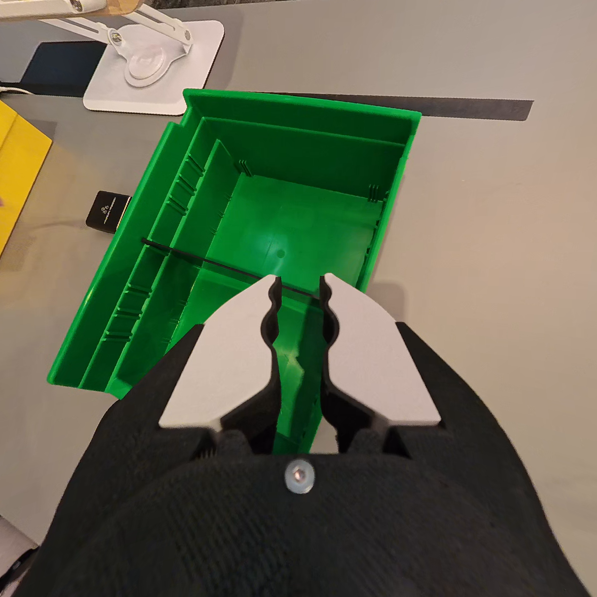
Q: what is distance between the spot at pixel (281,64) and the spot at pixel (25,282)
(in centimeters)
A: about 47.9 cm
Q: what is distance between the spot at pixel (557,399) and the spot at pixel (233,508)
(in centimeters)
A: about 28.1 cm
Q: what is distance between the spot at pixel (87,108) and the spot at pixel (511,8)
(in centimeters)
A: about 59.8 cm
